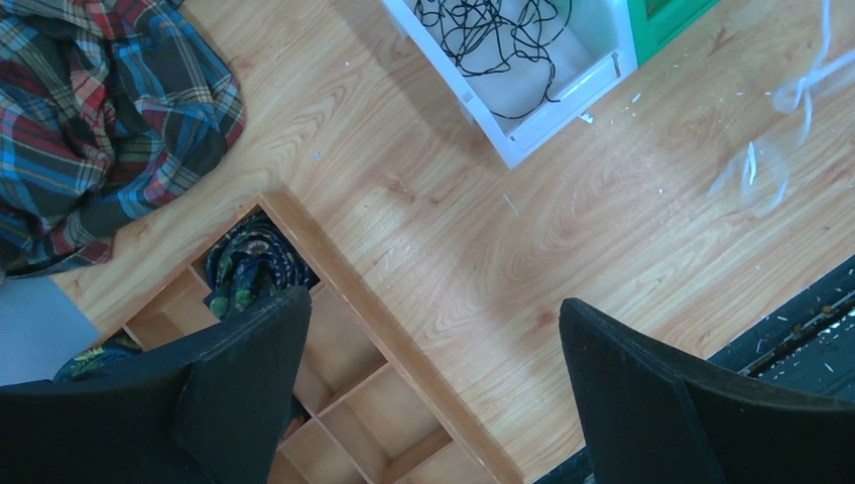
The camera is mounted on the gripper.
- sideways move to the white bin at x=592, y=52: 0.121 metres right
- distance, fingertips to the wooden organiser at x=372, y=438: 0.308 metres
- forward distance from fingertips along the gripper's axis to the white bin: 0.260 metres
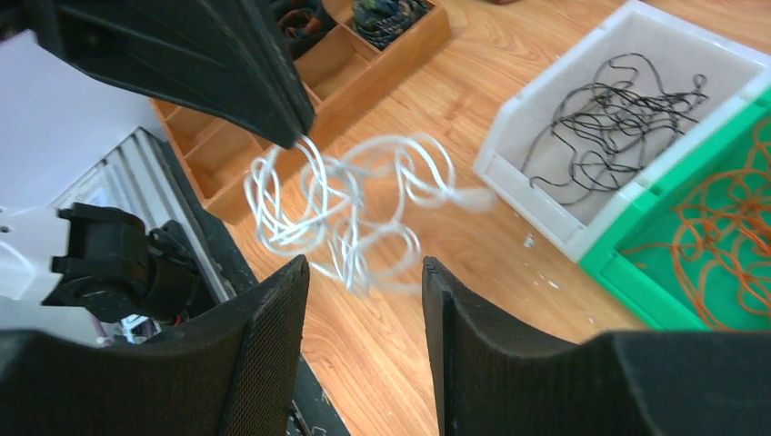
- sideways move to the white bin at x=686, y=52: 0.238 metres right
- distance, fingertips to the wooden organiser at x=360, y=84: 0.327 metres
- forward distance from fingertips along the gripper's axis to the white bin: 0.205 metres
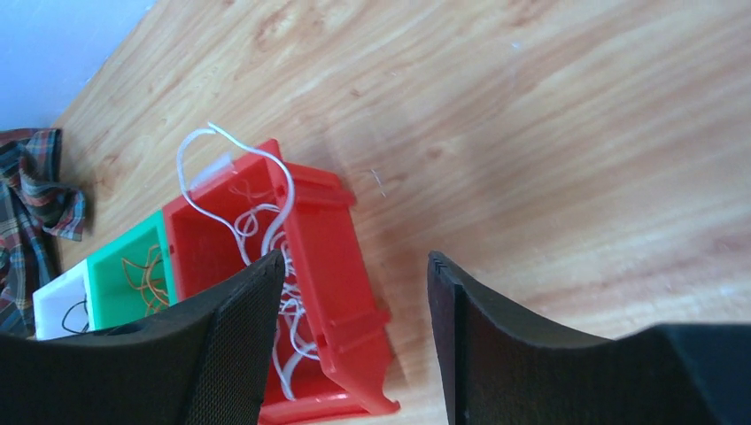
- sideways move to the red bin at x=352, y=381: 0.004 metres left
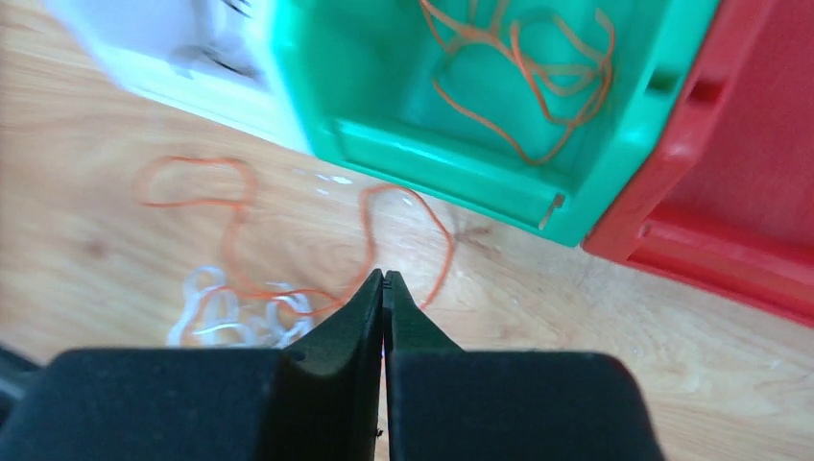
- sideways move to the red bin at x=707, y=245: 0.109 metres right
